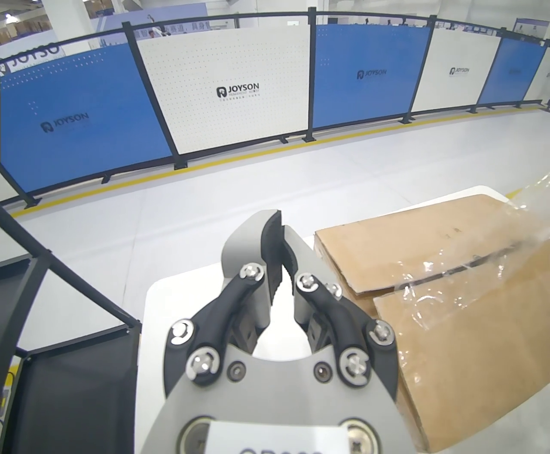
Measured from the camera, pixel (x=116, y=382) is 0.49 meters away.
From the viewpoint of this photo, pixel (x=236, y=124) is 2.06 meters away.
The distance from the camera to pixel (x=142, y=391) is 0.30 meters.
